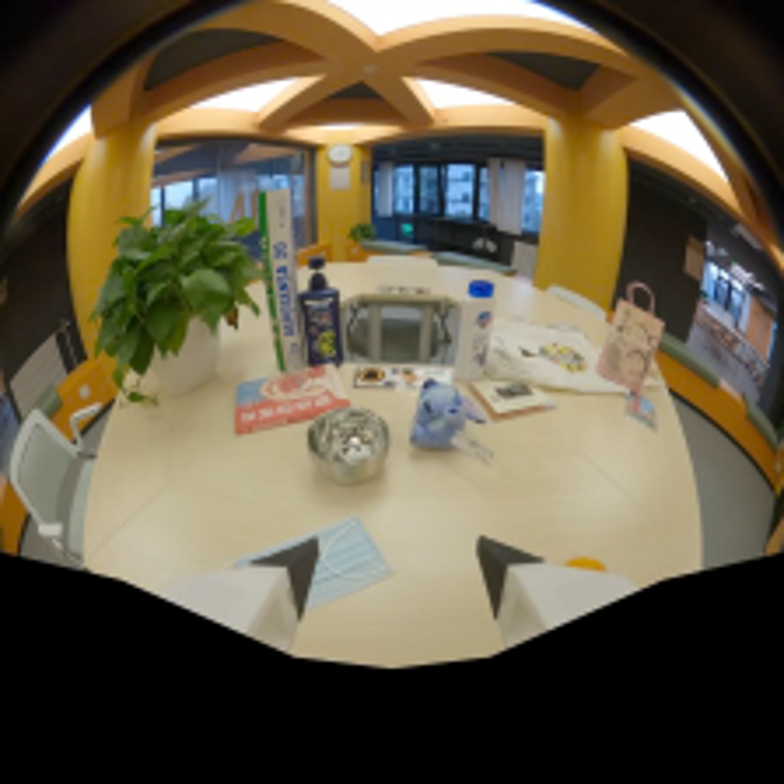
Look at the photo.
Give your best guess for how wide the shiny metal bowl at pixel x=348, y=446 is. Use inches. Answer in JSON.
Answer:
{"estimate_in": 4.2}
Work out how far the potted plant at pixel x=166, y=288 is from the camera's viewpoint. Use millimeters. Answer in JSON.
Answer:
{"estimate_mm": 356}
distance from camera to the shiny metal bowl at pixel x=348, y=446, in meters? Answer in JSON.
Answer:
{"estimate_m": 0.421}
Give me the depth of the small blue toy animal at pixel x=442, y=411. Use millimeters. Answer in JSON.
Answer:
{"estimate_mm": 424}
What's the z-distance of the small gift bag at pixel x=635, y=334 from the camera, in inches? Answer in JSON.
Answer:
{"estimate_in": 22.7}
